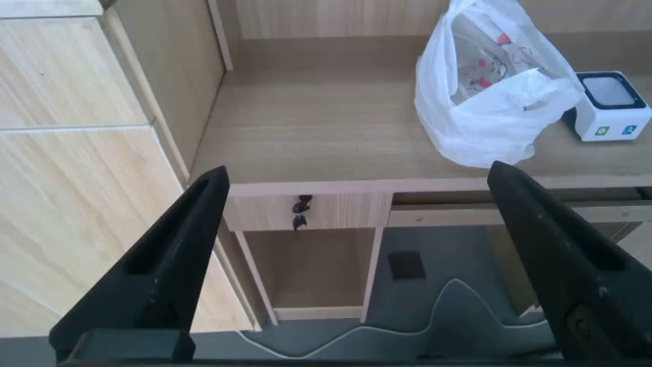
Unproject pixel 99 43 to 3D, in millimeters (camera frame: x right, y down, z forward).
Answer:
(-229, -153, 336)

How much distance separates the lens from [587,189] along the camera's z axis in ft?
1.908

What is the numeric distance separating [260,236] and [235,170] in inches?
12.24

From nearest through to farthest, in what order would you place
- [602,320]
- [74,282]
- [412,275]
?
1. [602,320]
2. [74,282]
3. [412,275]

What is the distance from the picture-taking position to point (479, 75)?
669 millimetres

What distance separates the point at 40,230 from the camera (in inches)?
22.19

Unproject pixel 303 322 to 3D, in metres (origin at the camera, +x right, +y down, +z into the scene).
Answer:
(-0.068, 0.400, 1.039)

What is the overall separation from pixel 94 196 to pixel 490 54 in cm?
74.9

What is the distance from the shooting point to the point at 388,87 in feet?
2.130

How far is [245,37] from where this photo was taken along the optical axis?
30.15 inches

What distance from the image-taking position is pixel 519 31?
61.7cm

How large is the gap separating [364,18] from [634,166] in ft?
1.889

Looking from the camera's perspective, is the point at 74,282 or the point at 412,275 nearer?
the point at 74,282

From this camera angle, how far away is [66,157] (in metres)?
0.446

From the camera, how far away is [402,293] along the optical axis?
42.65 inches

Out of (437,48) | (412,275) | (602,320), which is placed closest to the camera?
(602,320)

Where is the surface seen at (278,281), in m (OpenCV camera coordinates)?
(-0.137, 0.262, 0.992)

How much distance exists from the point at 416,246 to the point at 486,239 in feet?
0.852

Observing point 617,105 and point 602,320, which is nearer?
point 602,320

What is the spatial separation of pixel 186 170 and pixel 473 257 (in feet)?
3.269

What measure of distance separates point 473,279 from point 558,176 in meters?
0.676

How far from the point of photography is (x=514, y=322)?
1.030 metres

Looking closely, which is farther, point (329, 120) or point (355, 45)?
point (355, 45)
